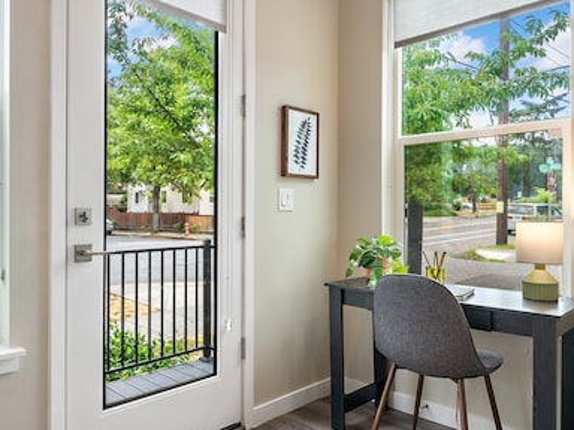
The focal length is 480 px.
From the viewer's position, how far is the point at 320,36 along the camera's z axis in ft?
9.78

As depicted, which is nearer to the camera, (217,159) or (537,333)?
(537,333)

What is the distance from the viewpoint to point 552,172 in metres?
2.43

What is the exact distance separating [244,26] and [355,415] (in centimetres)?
220

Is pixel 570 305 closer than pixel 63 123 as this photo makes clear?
No

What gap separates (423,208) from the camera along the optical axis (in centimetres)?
286

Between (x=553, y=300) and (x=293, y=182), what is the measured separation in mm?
1361

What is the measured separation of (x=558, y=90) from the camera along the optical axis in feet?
7.99

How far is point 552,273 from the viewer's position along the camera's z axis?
2434 mm

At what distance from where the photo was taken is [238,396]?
8.17 ft

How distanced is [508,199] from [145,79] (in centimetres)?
187

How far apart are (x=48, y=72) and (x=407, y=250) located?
215cm

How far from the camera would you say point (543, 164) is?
8.05 feet

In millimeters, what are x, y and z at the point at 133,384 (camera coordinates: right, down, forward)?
(-688, 757, 2073)

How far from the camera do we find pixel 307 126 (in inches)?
112

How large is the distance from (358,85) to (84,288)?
6.64ft

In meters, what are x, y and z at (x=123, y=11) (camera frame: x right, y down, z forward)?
(-0.71, -0.89, 1.99)

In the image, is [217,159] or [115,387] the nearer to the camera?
[115,387]

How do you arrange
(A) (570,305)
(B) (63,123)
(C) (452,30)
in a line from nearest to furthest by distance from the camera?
(B) (63,123) → (A) (570,305) → (C) (452,30)

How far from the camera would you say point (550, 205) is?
2442 mm

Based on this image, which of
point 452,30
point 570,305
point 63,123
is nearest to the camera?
point 63,123

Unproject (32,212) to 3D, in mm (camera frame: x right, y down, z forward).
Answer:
(-936, -8, 1649)

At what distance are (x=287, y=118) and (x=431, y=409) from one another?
178 cm
